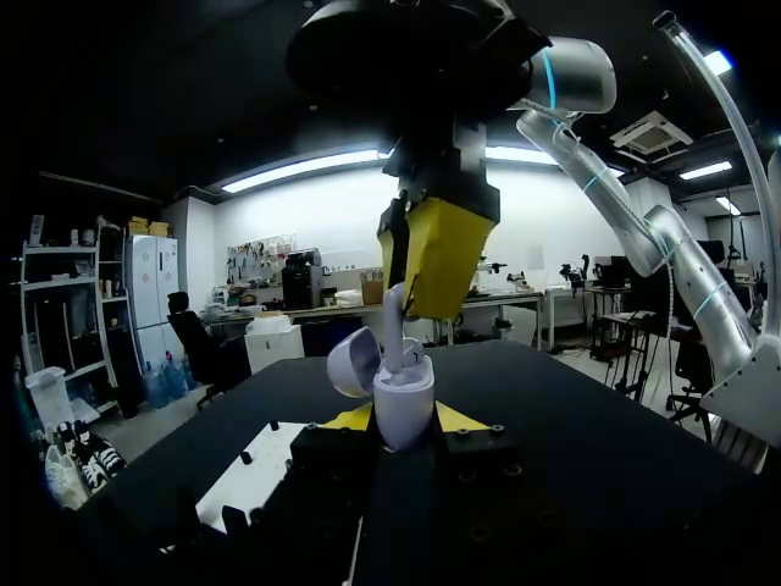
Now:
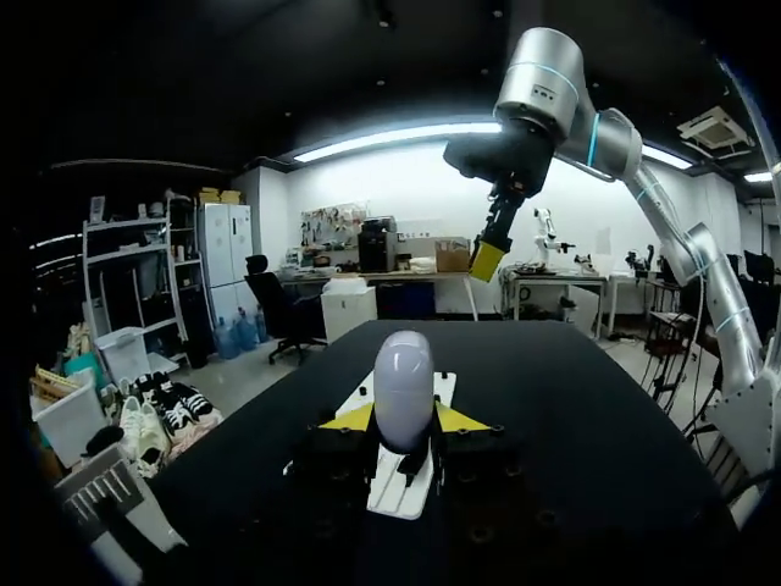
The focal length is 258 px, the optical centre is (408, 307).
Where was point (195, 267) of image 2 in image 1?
[122, 306]
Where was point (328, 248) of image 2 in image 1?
[254, 286]
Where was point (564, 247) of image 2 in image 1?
[495, 267]
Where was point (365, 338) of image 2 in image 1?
[271, 381]
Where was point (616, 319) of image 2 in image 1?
[556, 332]
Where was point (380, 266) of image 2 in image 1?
[305, 303]
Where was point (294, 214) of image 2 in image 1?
[221, 249]
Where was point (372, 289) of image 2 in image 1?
[298, 328]
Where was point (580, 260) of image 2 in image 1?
[513, 278]
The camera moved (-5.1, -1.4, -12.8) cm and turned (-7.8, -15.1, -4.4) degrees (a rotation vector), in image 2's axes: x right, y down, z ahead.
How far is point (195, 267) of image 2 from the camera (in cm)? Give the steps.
In image 1: (122, 306)
Lens distortion: too large to triangulate
Estimated depth ≈ 233.5 cm
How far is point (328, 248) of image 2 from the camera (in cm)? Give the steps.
In image 1: (254, 286)
Lens distortion: too large to triangulate
Estimated depth ≈ 347.1 cm
